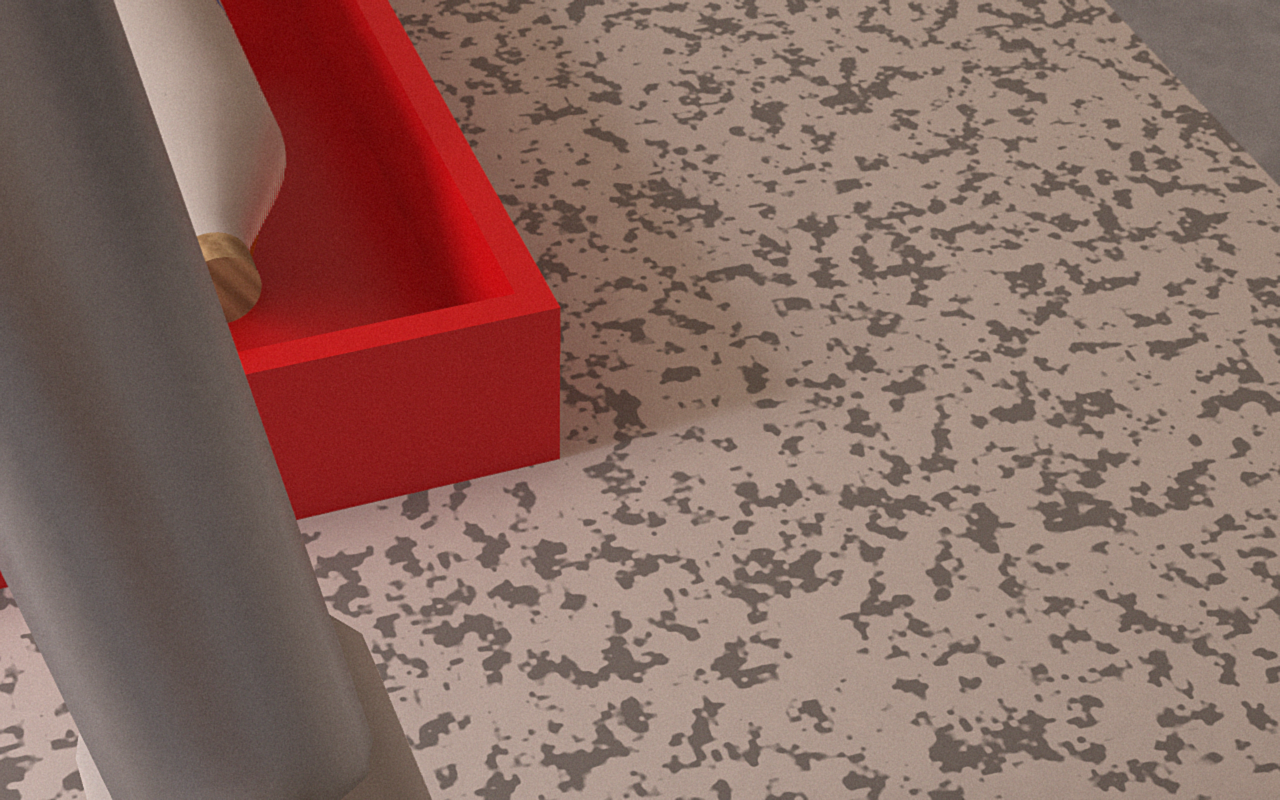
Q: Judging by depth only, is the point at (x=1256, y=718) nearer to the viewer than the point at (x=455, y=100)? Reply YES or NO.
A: YES
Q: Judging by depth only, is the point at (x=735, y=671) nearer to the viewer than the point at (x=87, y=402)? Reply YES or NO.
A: NO
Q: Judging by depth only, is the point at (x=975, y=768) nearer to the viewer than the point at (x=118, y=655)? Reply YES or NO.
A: NO
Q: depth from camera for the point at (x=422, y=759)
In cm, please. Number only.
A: 80.7
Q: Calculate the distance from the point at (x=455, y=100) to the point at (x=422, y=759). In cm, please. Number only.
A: 40.2
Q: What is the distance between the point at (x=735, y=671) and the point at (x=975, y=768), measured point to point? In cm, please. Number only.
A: 9.1
